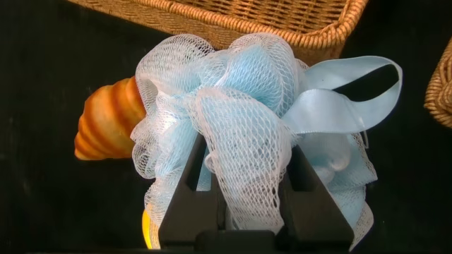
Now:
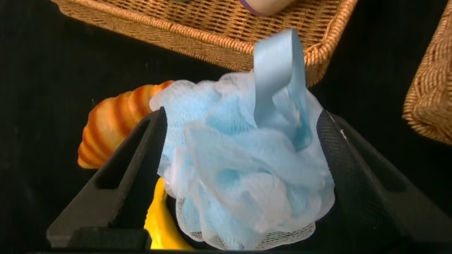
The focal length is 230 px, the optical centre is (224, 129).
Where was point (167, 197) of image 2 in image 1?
hidden
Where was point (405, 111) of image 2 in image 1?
[427, 100]
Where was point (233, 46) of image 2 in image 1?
[239, 26]
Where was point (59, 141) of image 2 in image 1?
[55, 132]
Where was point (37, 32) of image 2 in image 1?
[29, 16]
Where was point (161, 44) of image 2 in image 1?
[160, 28]
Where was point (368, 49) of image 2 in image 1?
[387, 31]
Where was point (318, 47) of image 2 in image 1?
[335, 27]
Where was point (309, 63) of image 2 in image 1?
[325, 44]
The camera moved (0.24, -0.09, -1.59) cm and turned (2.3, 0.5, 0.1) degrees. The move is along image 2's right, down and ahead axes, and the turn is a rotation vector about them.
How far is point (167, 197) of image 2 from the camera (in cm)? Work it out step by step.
Match in image 1: hidden, so can't triangulate
Depth by eye ~ 25.2 cm
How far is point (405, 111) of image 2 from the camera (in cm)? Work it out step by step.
Match in image 1: (427, 100)
Lens distortion: small
With the camera's turn undone = (427, 100) rotated by (-2.3, -0.5, -0.1) degrees = (423, 109)
Shift in x = 423 - 405 = 18 px
Pixels from centre = 423 - 224 = 199 px
Depth = (focal length * move right - pixels from centre * move ahead) / shift = (230 * 0.24 - 199 * (-1.59)) / 18 = (55.2 - (-316.41)) / 18 = 371.61 / 18 = 20.6 cm
